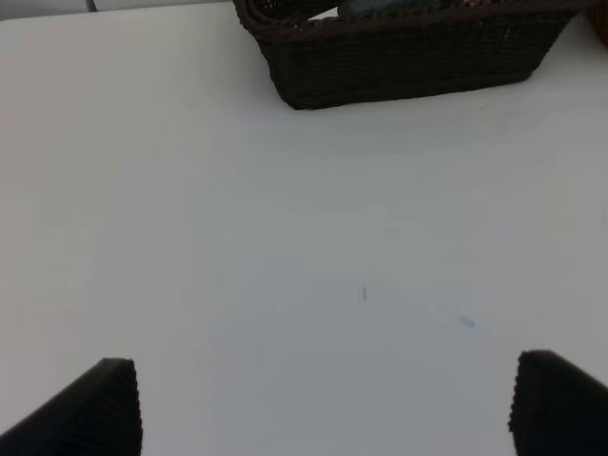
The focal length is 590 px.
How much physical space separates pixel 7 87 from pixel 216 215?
0.252 meters

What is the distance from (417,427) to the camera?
33.3 cm

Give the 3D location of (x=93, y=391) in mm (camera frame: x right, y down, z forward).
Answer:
(-36, 28, 102)

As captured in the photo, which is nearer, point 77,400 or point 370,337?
point 77,400

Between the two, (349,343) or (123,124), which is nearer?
(349,343)

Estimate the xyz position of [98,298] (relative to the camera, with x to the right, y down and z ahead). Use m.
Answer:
(-0.136, 0.047, 0.395)

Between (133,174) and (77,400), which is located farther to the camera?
(133,174)

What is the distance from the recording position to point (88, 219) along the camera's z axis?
438 mm

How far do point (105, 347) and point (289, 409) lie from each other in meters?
0.124

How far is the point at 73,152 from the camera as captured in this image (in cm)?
48.4

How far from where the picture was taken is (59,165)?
474mm

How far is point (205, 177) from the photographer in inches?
18.24

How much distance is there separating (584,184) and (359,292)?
19.3 centimetres

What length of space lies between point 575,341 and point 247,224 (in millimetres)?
231

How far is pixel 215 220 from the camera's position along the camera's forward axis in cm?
43.5

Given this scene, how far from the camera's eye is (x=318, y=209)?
43.8 cm

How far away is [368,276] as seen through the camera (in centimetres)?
39.8
